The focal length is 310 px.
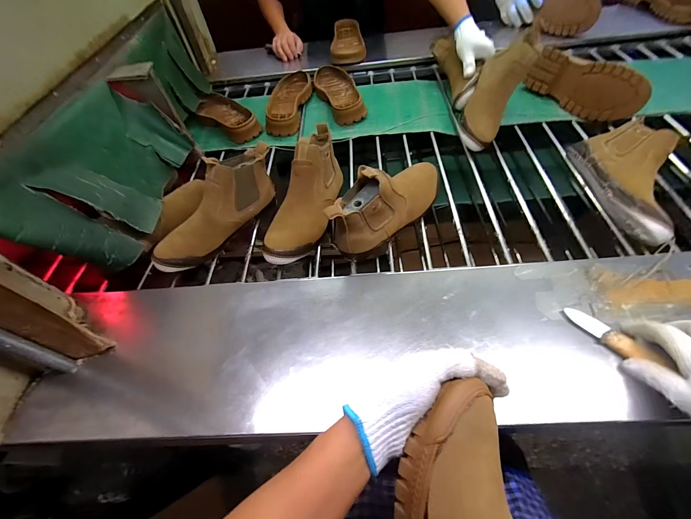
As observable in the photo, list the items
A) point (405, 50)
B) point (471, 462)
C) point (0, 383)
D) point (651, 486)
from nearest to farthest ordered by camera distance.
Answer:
point (471, 462) < point (0, 383) < point (651, 486) < point (405, 50)

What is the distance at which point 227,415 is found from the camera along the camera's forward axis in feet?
1.33

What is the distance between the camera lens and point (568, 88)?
78.8cm

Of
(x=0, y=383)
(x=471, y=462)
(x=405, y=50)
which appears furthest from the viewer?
(x=405, y=50)

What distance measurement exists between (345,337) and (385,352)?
6.3 cm

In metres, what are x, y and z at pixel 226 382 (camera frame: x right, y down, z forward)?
(-0.170, 0.176, 0.436)

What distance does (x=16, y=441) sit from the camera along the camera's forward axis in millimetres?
410

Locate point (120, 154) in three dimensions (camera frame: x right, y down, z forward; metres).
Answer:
(-0.459, -0.213, 0.628)

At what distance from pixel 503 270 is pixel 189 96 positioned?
96.7cm

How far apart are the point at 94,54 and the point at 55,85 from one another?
14.7cm

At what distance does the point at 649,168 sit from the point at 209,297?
0.84 m

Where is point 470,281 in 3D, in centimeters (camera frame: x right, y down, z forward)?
(20.6, 3.6, 51.2)

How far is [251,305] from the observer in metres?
0.52

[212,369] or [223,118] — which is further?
[223,118]

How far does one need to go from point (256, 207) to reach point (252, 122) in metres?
0.37

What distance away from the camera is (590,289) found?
0.47 meters

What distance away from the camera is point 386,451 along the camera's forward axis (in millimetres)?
293

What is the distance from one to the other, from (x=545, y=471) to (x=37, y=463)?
122.1 centimetres

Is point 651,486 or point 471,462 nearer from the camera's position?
point 471,462

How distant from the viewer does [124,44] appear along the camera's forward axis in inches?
28.46

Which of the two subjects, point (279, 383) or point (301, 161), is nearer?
point (279, 383)

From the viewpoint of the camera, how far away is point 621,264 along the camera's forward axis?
0.49 m

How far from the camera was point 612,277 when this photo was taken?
0.48 m
